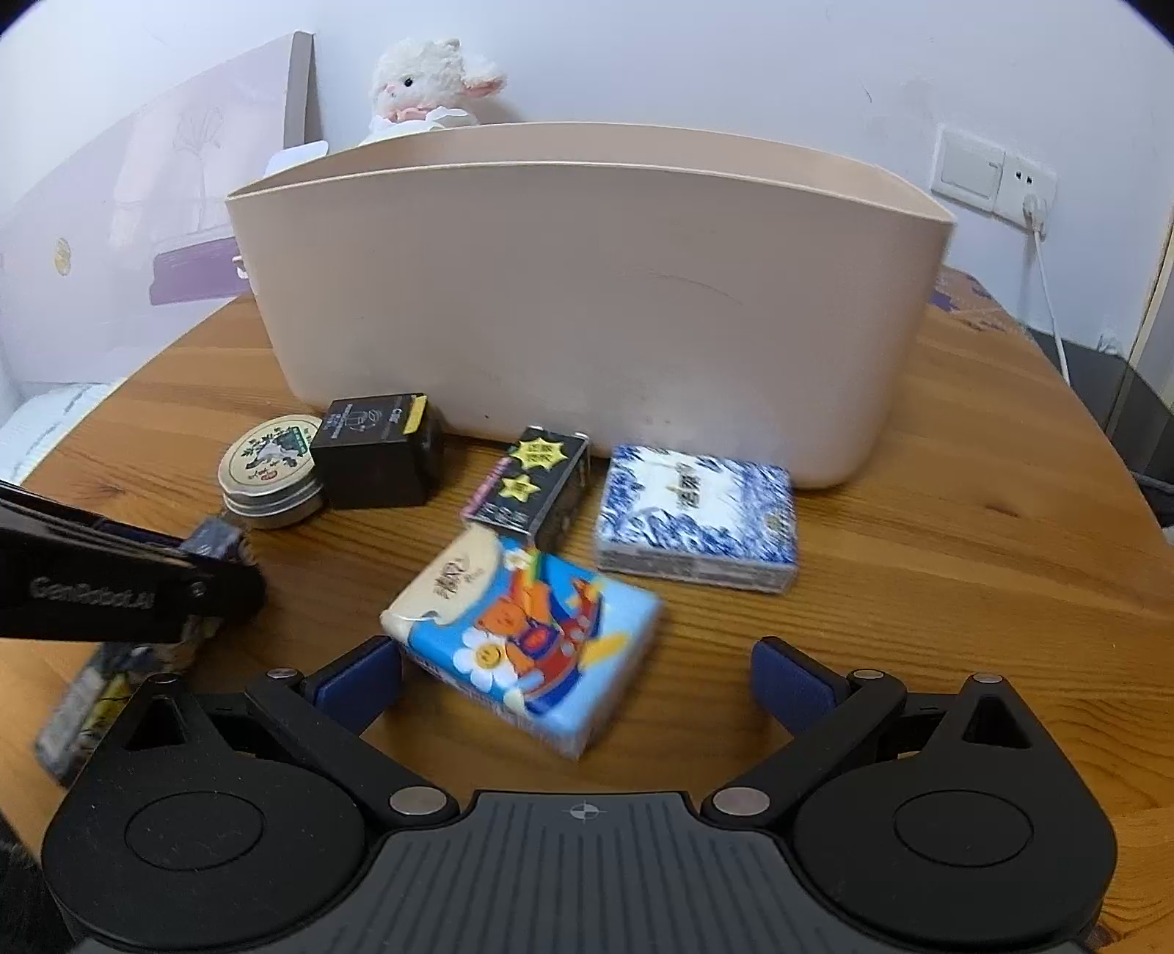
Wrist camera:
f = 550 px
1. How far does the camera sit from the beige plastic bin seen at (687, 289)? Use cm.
14.7
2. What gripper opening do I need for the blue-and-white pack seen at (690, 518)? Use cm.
6.2
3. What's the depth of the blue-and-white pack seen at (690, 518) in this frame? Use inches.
6.6
